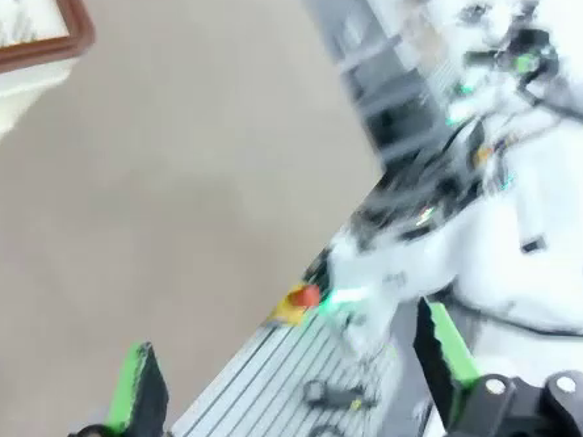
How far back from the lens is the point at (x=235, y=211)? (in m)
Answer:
It's about 0.65 metres away.
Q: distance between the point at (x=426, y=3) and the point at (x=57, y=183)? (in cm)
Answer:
287 centimetres or so.
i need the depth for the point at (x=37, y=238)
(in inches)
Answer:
Approximately 16 inches.
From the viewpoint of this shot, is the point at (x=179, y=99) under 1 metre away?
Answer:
Yep
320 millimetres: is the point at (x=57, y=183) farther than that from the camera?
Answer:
Yep
